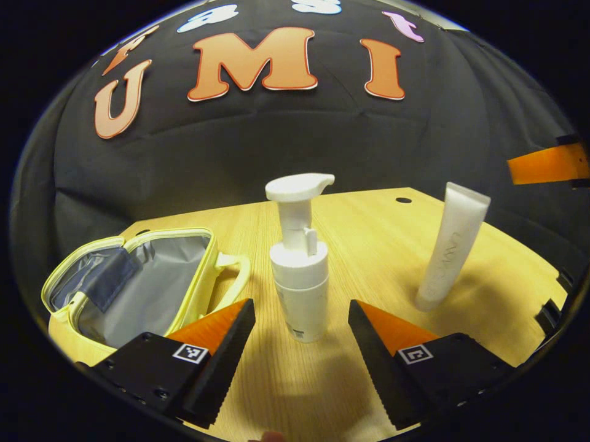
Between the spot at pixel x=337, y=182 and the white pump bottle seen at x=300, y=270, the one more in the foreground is the white pump bottle seen at x=300, y=270.
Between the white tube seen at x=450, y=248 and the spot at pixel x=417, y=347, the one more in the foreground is the spot at pixel x=417, y=347.
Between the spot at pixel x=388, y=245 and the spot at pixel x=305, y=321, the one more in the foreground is the spot at pixel x=305, y=321.
